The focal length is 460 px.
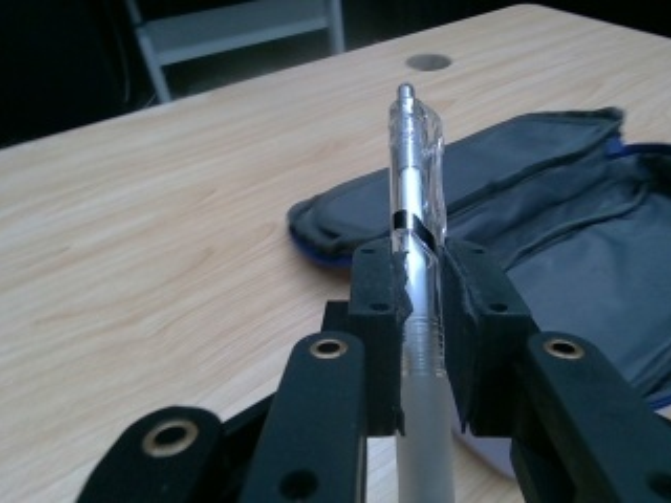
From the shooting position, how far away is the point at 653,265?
0.231 metres

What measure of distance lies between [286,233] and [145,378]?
4.57 inches

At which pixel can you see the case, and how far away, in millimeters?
(621, 252), 239 millimeters

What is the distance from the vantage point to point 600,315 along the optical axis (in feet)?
0.697

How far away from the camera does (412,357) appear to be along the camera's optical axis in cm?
9.0

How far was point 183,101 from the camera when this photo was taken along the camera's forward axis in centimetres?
45.9

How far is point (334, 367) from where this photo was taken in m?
0.067

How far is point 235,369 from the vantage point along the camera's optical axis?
221mm

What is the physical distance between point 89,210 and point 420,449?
31.7 cm

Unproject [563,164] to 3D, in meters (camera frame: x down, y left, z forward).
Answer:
(-0.051, -0.134, 0.256)

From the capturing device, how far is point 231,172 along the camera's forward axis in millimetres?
352

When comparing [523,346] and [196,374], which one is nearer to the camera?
[523,346]

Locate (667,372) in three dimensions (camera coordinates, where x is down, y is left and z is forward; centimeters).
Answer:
(5.1, -14.1, 18.1)

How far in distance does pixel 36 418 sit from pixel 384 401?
0.660ft

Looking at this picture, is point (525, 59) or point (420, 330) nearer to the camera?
point (420, 330)

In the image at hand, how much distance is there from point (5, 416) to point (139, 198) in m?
0.167

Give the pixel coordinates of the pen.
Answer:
(414, 179)

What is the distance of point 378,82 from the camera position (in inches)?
18.08
